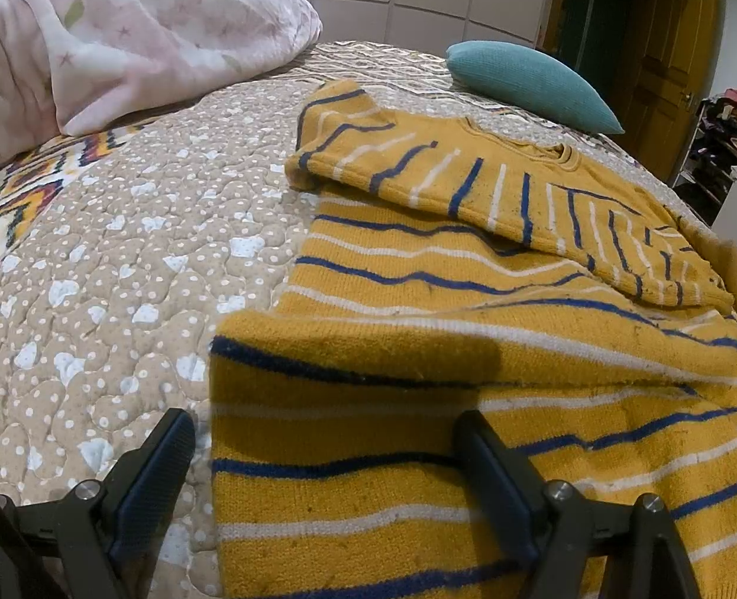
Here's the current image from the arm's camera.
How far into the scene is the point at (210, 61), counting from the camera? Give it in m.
It's roughly 0.387 m from the lens.
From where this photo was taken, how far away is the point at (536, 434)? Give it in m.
Depth: 0.108 m.
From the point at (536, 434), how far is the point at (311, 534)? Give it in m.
Approximately 0.079 m.
